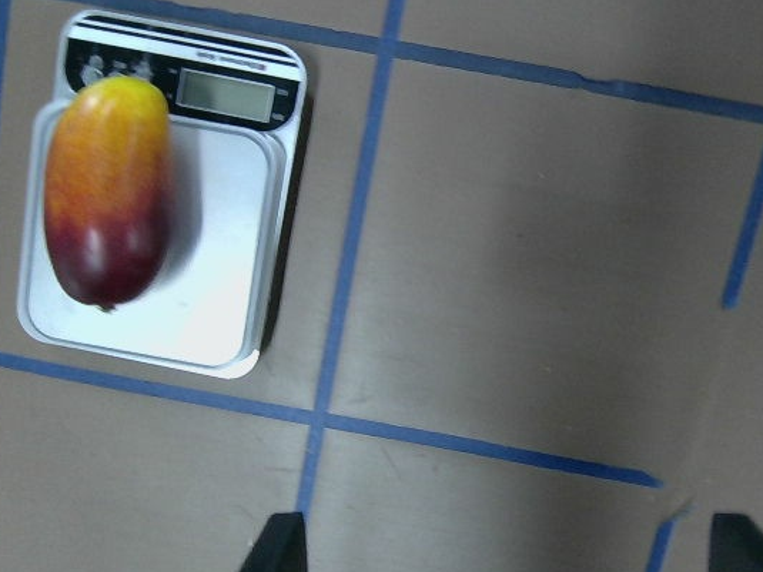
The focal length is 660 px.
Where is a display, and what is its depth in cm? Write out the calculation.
Pixel: (223, 94)
Edge pixels: (179, 86), (273, 105)
Apparent size = √((273 - 179)² + (105 - 86)²) = 96 px
Real size ≈ 5.6 cm
Distance = focal length × real size / apparent size = 660 × 5.6 / 96 = 38.5 cm
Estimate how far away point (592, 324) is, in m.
0.419
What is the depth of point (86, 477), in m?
0.443
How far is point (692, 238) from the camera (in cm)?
41.0
